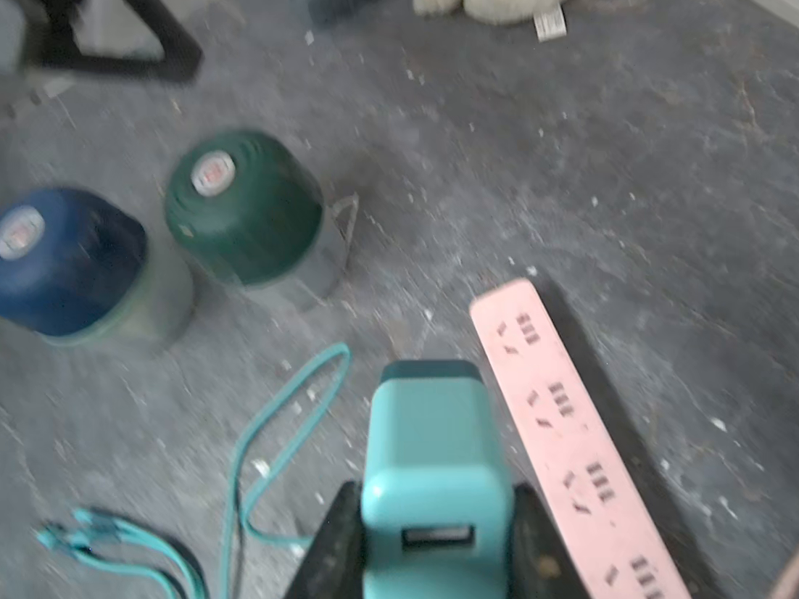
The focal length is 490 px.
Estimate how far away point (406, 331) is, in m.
0.347
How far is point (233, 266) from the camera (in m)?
0.291
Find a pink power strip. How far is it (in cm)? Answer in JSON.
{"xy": [608, 529], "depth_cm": 24.9}
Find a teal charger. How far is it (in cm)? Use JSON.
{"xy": [439, 487], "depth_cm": 7.4}
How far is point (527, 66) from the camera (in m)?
0.442
